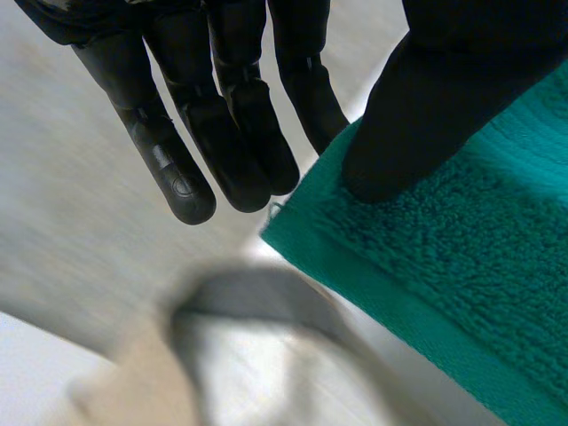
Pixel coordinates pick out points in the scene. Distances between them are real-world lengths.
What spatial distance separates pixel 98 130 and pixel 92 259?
192 mm

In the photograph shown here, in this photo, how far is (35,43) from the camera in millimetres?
453

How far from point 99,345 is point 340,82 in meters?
0.578

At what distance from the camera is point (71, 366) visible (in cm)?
48.5

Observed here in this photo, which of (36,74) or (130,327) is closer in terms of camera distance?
(36,74)

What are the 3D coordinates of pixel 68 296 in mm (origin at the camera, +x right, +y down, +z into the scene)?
(-326, 122, 521)

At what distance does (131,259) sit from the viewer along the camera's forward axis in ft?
1.764

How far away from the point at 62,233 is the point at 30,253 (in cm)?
5.1

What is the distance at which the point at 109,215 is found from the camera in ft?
1.696

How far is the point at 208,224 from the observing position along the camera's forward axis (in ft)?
1.844

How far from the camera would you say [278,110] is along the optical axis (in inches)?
22.05

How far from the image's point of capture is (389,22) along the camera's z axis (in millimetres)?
586

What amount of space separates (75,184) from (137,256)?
0.137m

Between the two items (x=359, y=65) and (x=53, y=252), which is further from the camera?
(x=359, y=65)

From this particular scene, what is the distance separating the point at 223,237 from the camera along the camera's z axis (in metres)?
0.572

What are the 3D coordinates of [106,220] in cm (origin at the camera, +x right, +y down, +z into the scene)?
(-26.5, 0.7, 51.7)

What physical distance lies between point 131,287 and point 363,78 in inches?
20.18

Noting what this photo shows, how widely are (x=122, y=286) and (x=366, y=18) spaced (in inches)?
23.05

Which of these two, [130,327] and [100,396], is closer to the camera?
[100,396]

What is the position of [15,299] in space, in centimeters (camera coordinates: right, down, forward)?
(-39.1, 12.1, 50.1)

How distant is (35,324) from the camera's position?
0.514 meters
